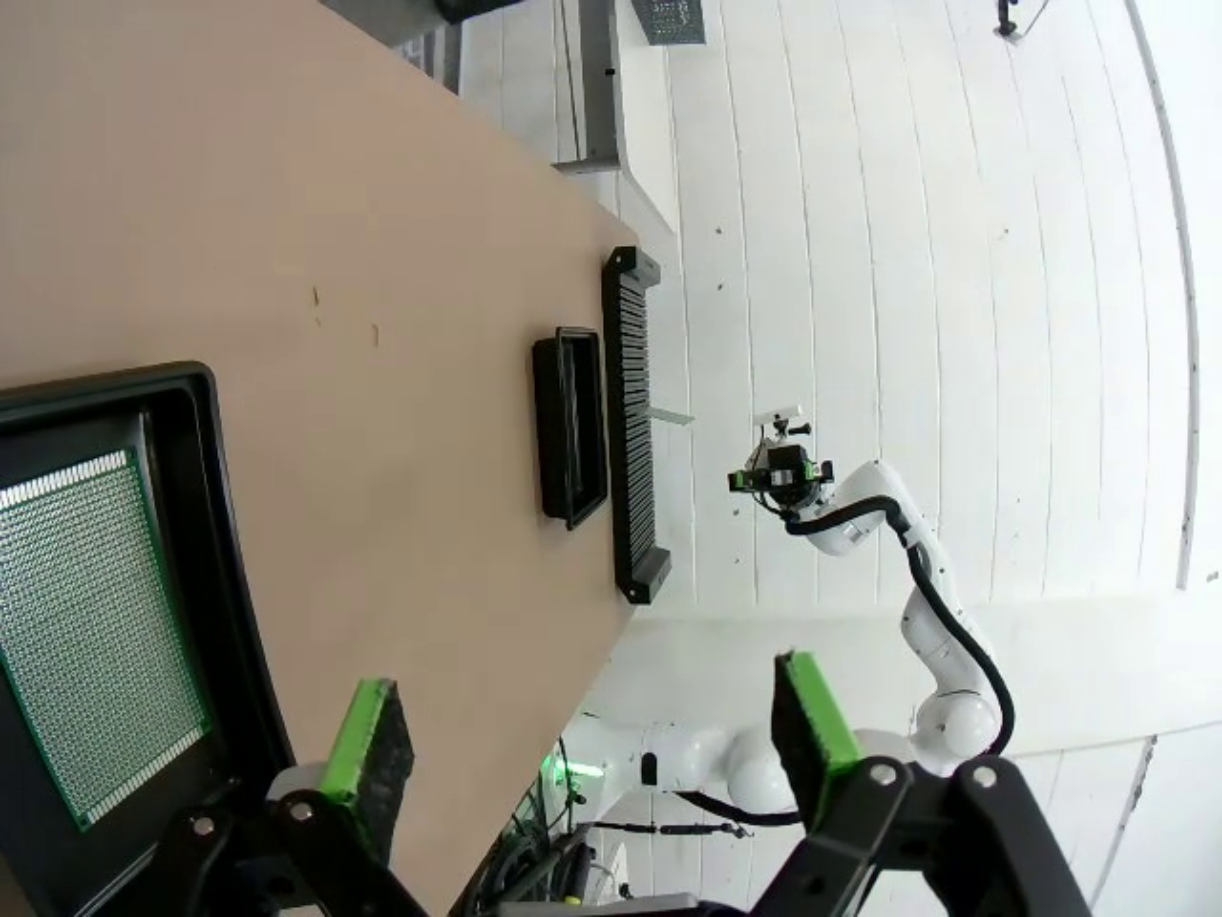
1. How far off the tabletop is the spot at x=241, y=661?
27 millimetres
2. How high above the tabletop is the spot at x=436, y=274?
0 millimetres
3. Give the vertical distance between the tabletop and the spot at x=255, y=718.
26 millimetres
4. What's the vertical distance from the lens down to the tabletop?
219 millimetres
